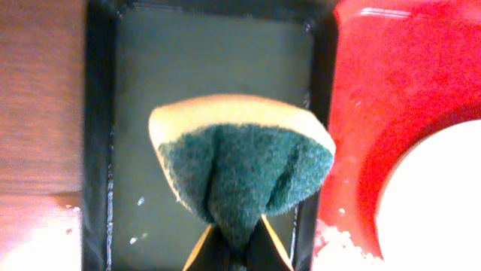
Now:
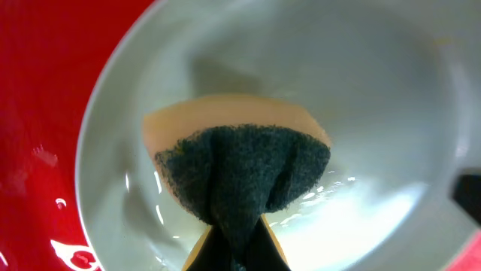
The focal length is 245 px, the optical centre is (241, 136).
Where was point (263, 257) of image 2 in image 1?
on the gripper
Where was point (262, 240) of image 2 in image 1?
on the gripper
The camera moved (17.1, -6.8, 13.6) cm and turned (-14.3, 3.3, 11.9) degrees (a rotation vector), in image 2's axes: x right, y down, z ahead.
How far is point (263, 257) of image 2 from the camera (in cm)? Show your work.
Same point in image 1: it moves with the camera, so can't triangulate
Estimated depth ≈ 6.0 cm
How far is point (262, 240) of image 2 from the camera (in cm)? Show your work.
Same point in image 1: it moves with the camera, so can't triangulate
Estimated depth ≈ 6.8 cm
